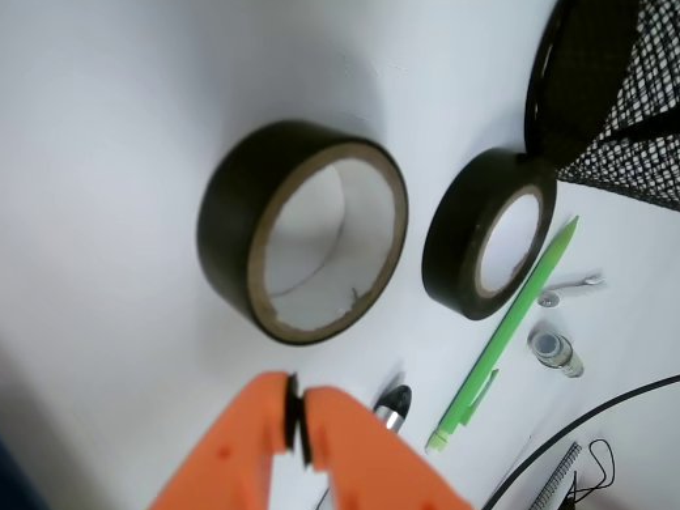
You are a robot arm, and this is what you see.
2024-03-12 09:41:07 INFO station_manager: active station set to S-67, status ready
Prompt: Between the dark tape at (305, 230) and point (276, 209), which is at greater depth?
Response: the dark tape at (305, 230)

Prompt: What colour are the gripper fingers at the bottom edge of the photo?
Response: Orange-red

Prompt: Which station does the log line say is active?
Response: S-67

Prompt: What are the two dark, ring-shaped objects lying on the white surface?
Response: They are rolls of tape.

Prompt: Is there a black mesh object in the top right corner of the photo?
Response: Yes, a black mesh object is in the top right corner.

